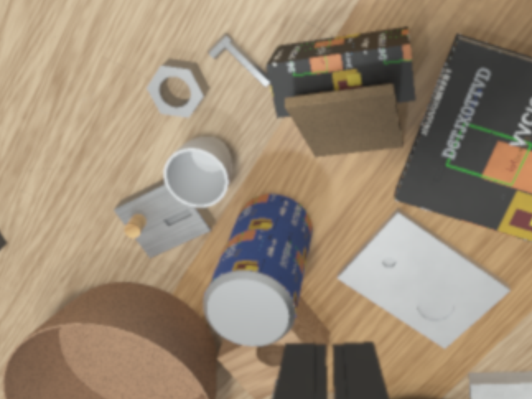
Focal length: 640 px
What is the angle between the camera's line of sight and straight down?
30 deg
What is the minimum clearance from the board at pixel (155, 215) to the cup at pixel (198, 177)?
0.9 cm
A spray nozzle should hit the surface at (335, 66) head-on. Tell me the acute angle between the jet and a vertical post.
0 deg
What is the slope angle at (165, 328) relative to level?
79 deg
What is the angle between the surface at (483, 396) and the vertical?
90 deg
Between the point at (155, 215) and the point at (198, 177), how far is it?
5.2 cm
